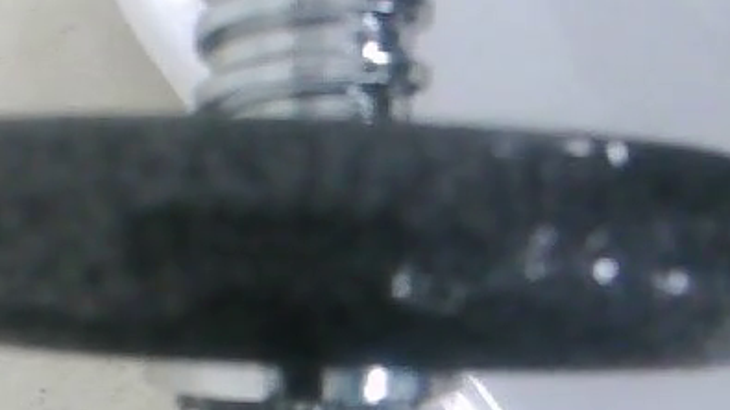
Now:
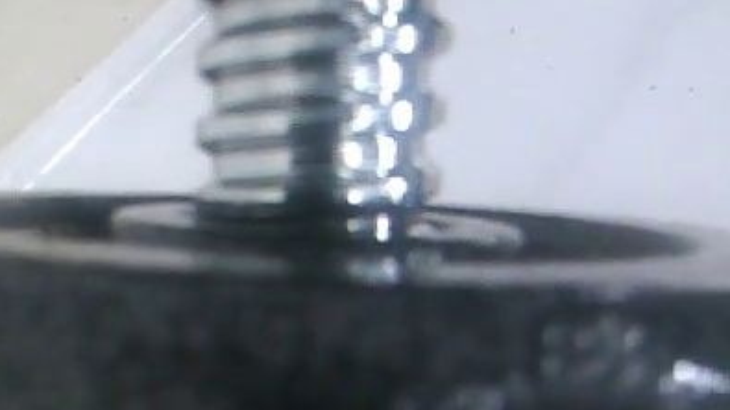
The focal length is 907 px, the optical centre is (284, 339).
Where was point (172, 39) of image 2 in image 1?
out of view
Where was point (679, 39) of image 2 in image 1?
out of view
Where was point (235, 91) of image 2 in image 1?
moved
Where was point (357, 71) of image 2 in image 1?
moved
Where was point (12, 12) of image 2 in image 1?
out of view
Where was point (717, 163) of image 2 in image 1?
out of view
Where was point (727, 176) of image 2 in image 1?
out of view
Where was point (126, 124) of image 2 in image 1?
out of view
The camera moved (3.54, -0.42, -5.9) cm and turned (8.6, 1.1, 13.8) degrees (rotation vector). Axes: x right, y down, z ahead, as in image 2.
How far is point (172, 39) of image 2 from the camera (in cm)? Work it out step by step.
In image 1: out of view, so can't triangulate
Estimated depth ≈ 32.0 cm
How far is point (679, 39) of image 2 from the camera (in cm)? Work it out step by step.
In image 1: out of view, so can't triangulate
Estimated depth ≈ 28.5 cm
